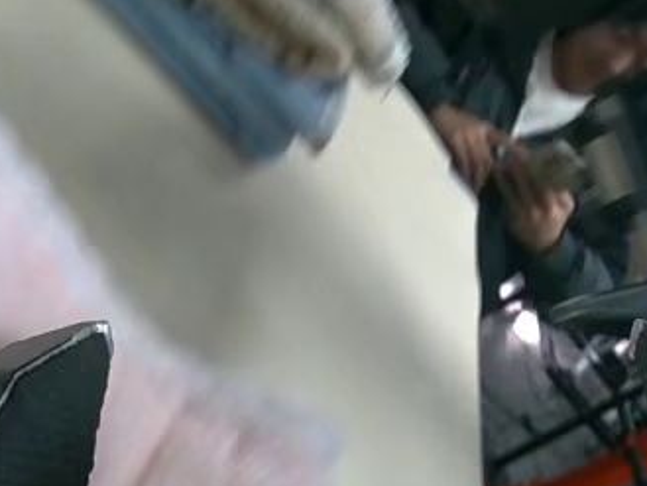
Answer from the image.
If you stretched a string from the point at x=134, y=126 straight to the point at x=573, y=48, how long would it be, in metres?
1.097 m
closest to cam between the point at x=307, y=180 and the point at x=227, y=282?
The point at x=227, y=282
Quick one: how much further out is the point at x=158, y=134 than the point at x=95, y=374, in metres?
0.179 m
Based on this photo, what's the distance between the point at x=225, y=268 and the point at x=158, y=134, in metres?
0.058 m
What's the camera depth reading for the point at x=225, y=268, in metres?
0.250 m
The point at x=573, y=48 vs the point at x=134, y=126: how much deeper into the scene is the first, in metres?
0.964 m
